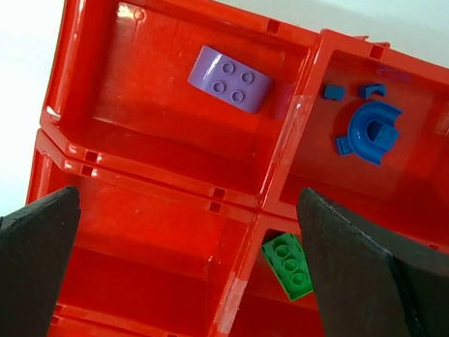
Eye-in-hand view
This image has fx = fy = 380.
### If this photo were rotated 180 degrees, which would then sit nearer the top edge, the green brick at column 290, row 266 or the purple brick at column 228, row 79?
the green brick

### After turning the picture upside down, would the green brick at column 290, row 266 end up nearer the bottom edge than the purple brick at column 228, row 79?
no

